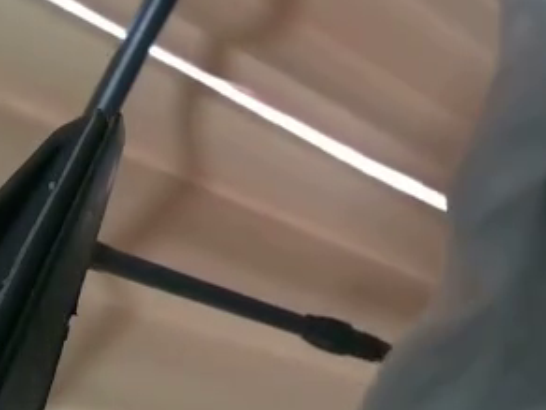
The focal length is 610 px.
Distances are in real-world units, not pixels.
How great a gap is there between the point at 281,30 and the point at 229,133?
130 millimetres

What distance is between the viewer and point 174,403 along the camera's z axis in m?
0.757

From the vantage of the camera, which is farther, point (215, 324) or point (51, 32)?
point (215, 324)

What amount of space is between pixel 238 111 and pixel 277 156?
8.3 cm

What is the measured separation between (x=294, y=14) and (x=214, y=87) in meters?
0.134

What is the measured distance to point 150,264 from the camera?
1.638 ft

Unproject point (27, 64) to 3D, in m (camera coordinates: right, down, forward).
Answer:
(-0.230, -0.132, 0.574)

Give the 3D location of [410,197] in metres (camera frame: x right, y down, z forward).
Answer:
(0.182, -0.011, 0.814)

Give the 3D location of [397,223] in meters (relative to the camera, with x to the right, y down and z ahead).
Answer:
(0.170, 0.024, 0.840)

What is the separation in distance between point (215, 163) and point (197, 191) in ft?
0.166

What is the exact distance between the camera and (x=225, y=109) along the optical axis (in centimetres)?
64.4

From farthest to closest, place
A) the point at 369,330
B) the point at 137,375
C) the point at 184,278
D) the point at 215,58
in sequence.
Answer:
1. the point at 369,330
2. the point at 137,375
3. the point at 215,58
4. the point at 184,278

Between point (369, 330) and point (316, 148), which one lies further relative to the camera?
point (369, 330)

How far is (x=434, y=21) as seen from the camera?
0.718m

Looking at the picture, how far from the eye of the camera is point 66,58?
0.574 metres

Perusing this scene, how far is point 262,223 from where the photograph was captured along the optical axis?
2.580ft

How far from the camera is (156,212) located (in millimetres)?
693

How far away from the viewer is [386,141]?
29.56 inches

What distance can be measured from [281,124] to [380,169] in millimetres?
158

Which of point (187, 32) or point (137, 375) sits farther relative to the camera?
point (137, 375)

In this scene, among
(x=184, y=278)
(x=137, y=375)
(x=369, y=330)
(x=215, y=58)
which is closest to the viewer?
(x=184, y=278)

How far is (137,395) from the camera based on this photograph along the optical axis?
0.732 m

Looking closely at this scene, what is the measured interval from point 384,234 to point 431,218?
6.9 centimetres
